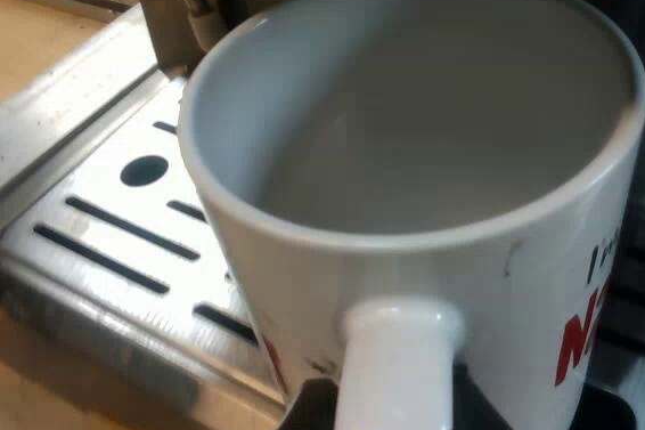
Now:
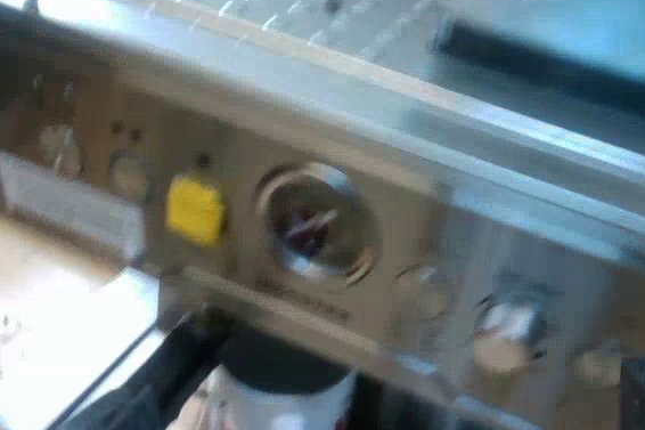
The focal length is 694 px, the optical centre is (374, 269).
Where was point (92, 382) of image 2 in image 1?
[42, 150]
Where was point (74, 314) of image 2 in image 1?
[44, 74]
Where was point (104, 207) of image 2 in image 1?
out of view
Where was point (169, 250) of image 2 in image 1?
out of view
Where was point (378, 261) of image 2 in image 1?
out of view
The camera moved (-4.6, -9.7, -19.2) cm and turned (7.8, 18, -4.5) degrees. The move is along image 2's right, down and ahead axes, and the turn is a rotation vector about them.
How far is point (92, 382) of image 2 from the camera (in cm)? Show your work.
Same point in image 1: (42, 150)
Lens distortion: small
With the camera's turn undone = (42, 150) rotated by (-7.8, -18, 4.5) degrees = (-265, 189)
Disparity in x = -265 − 92 = -357 px
Pixels from centre = -265 − 374 = -639 px
Depth = (focal length × move right − pixels from centre × move ahead) / disparity = (694 × (-4.6) − (-639) × (-19.2)) / (-357) = (-3192.4 − 12268.8) / (-357) = -15461.2 / (-357) = 43.3 cm
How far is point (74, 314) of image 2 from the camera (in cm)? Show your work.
Same point in image 1: (44, 74)
Lens distortion: small
With the camera's turn undone = (44, 74) rotated by (-7.8, -18, 4.5) degrees = (-245, 101)
Disparity in x = -245 − 74 = -319 px
Pixels from centre = -245 − 374 = -619 px
Depth = (focal length × move right − pixels from centre × move ahead) / disparity = (694 × (-4.6) − (-619) × (-19.2)) / (-319) = (-3192.4 − 11884.8) / (-319) = -15077.2 / (-319) = 47.3 cm
